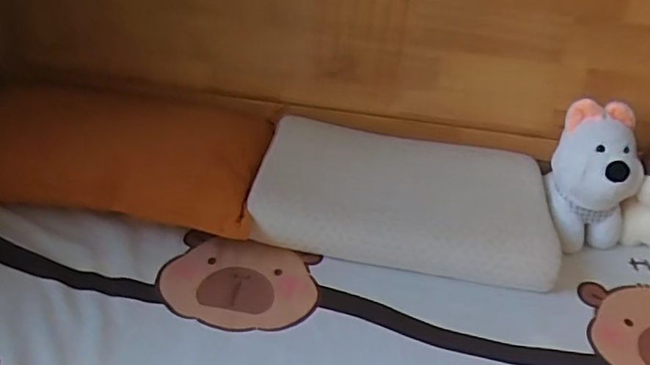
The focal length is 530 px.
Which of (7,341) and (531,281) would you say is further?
(531,281)

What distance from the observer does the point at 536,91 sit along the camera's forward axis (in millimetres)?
892

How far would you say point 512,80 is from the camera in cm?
88.3

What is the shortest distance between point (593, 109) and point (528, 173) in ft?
0.46

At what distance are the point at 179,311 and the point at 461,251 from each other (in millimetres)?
396

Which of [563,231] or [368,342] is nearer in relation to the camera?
[368,342]

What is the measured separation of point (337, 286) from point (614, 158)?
0.45m

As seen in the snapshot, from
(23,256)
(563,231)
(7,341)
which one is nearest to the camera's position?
(7,341)

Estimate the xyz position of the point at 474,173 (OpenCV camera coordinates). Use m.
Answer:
(0.243, -0.015, 0.858)

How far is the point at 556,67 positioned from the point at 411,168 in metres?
0.30

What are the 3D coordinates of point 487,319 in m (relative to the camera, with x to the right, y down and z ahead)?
(0.244, 0.207, 0.793)

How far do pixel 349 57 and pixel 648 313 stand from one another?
0.59 metres

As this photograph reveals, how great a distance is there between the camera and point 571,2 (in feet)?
2.75

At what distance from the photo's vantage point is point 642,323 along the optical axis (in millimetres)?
741

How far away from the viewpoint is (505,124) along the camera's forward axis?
3.030 feet

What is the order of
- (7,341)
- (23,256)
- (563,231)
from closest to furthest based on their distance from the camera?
(7,341), (23,256), (563,231)

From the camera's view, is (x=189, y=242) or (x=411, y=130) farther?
(x=411, y=130)

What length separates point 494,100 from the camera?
90.2 centimetres

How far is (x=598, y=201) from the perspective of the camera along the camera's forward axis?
810mm

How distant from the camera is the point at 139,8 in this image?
0.87 metres

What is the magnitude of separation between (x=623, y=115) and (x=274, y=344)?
625mm

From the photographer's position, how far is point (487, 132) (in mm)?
933

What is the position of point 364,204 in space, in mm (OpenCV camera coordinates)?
(59, 33, 781)
